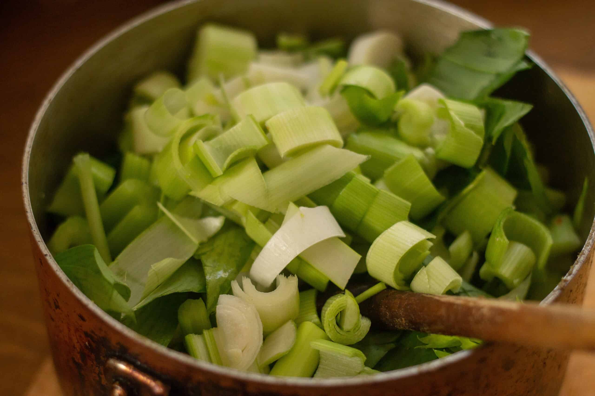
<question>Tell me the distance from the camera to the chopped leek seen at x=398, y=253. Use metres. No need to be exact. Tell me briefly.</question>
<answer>0.27 m or so.</answer>
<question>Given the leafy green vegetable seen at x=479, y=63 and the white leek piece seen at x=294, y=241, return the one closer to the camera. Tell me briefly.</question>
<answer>The white leek piece is in front.</answer>
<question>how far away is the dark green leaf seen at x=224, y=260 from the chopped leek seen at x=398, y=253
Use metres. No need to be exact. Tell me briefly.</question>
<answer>About 0.06 m apart.</answer>
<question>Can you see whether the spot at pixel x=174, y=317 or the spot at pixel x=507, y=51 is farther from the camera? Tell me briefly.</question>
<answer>The more distant is the spot at pixel x=507, y=51.</answer>
